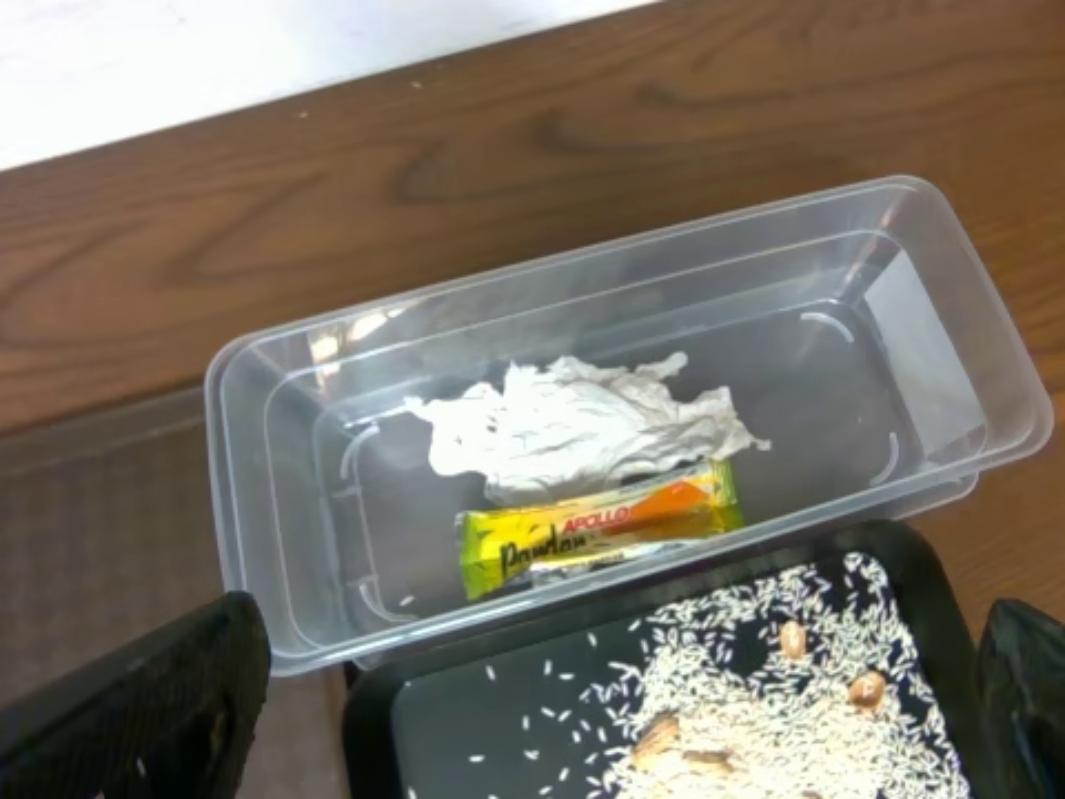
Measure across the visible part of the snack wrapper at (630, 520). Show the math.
Actual size ≈ 13.5 cm
Edges: (462, 557), (736, 498)
Size in pixels = √((736 − 462)² + (557 − 498)²) = 280 px
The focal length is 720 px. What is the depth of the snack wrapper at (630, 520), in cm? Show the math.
Distance from the camera = focal length × actual size ÷ size in pixels = 720 × 13.5 ÷ 280 = 34.7 cm
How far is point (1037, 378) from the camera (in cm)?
28.7
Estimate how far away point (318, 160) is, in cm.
44.1
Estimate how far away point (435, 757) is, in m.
0.333
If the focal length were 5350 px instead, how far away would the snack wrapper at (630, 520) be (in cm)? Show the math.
Distance from the camera = focal length × actual size ÷ size in pixels = 5350 × 13.5 ÷ 280 = 257.9 cm
